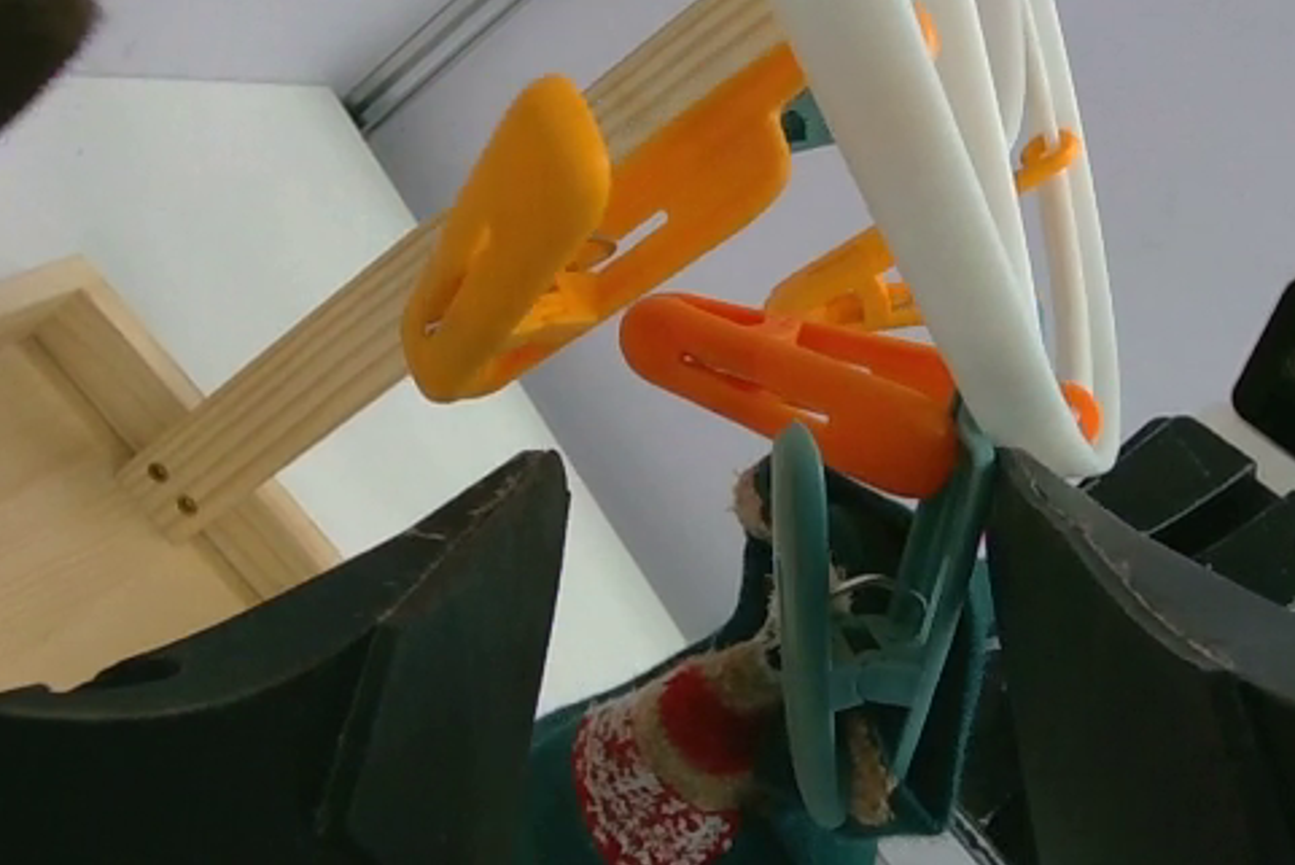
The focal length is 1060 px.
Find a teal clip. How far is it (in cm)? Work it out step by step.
Location: (846, 658)
Edge pixels: (781, 625), (958, 614)
Apparent size = √((958 - 781)² + (625 - 614)²) = 177 px
Real size ≈ 2.5 cm
Depth = focal length · real size / apparent size = 1060 · 2.5 / 177 = 15.0 cm
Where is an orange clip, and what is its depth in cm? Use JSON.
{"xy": [870, 397], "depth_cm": 14.1}
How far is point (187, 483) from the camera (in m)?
0.502
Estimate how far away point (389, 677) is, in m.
0.083
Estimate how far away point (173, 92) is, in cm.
68.5
